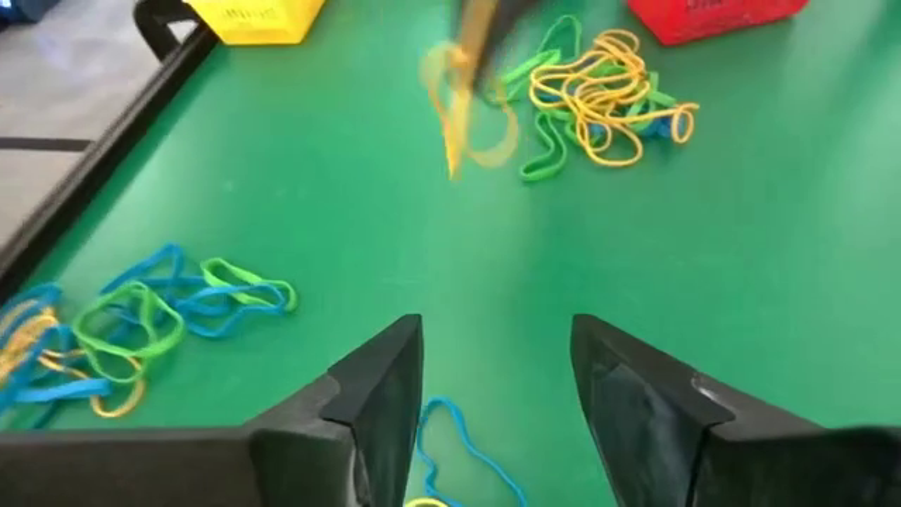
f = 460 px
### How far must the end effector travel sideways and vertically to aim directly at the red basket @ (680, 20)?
Just 17.4 centimeters right and 11.2 centimeters up.

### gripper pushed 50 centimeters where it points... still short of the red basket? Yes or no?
No.

